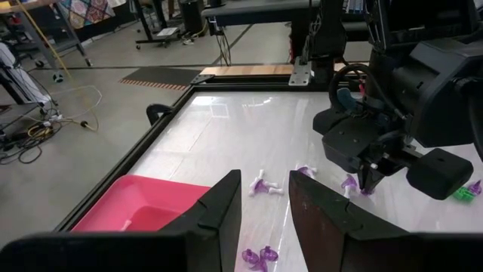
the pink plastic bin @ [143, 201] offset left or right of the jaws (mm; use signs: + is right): -179
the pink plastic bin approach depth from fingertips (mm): 251
